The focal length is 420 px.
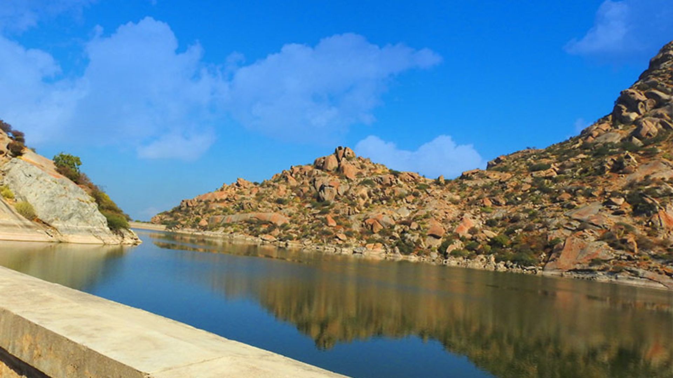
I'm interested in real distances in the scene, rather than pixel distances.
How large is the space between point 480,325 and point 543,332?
3558 millimetres

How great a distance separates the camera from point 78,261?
3241 cm

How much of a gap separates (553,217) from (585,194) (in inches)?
329

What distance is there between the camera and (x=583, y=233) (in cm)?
6562

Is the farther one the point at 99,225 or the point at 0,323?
the point at 99,225

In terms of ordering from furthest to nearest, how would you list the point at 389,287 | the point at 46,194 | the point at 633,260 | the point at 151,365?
the point at 633,260 > the point at 46,194 > the point at 389,287 > the point at 151,365

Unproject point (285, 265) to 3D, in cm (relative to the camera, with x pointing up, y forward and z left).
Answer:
(-898, 4941, 594)

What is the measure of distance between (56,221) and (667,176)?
88.4 meters

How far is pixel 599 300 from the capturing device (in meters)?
40.0

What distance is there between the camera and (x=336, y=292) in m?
32.2

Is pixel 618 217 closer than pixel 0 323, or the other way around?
pixel 0 323

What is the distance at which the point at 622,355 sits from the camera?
2075 centimetres

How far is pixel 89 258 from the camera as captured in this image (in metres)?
35.5

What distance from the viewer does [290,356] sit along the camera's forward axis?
16.2 meters

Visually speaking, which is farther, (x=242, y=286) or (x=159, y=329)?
(x=242, y=286)

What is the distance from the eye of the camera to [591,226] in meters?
67.1

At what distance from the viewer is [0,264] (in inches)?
968

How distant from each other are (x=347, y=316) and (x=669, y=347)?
1782cm

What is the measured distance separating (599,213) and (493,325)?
54.5 m

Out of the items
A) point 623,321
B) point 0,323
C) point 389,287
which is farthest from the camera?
point 389,287

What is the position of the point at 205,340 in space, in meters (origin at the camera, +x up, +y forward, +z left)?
(-2.76, 7.67, 2.39)

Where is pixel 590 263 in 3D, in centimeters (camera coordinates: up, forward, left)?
(-1086, 6144, -3701)

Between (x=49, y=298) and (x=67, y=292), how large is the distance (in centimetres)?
176
